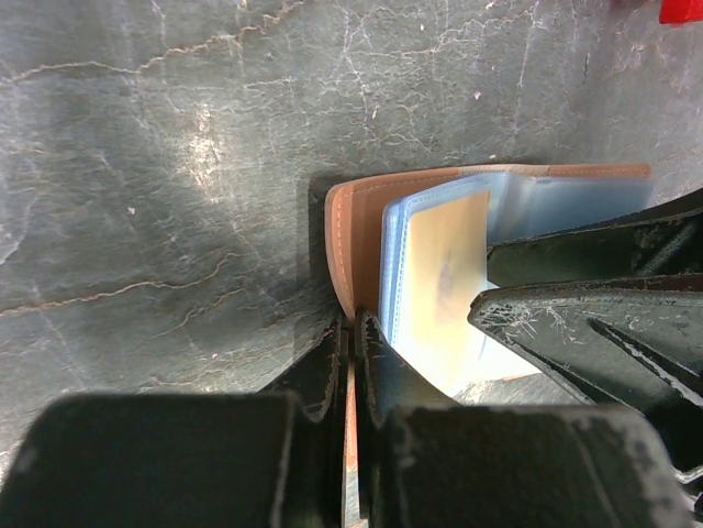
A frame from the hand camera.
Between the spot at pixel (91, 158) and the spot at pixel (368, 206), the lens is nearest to the spot at pixel (91, 158).
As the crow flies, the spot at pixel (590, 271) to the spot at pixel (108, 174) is 0.16 meters.
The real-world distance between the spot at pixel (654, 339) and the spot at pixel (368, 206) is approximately 0.09 meters.
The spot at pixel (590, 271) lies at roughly 0.16 meters from the camera.
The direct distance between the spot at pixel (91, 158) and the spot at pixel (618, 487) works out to 0.11 meters.
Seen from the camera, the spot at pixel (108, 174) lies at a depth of 0.10 meters.
